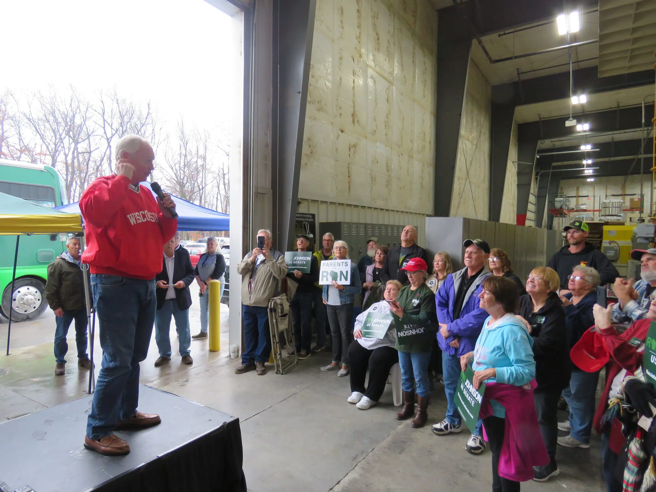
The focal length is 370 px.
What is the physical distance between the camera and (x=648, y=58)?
25.3 ft

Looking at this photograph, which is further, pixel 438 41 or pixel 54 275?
pixel 438 41

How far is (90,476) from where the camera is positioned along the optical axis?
1740 millimetres

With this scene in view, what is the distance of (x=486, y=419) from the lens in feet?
6.82

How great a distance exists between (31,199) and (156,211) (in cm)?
796

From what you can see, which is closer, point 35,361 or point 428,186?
point 35,361

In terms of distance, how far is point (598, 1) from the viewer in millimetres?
7781

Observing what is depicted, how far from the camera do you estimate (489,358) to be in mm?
2043

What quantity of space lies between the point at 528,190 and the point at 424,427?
19.2m

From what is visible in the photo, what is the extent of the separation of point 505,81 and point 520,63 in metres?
1.39

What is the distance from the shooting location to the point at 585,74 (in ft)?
42.6

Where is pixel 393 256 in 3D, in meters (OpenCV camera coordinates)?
(0.89, 0.14, 5.06)

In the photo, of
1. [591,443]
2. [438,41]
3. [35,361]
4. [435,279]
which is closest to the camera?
[591,443]

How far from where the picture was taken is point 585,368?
2418mm

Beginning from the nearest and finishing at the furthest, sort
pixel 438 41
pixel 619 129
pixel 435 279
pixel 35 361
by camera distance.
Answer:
pixel 435 279 → pixel 35 361 → pixel 438 41 → pixel 619 129

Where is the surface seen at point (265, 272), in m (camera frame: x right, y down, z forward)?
(-0.81, 0.34, 4.84)

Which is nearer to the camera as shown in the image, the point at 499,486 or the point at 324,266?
the point at 499,486

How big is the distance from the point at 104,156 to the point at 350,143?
10.8m

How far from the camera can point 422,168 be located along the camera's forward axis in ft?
34.0

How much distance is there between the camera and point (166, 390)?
434 cm

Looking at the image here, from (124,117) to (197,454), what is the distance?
50.5ft

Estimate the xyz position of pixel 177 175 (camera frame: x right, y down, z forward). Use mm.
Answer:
(-7266, -3414, 18000)

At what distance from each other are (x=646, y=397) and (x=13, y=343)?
26.5 ft
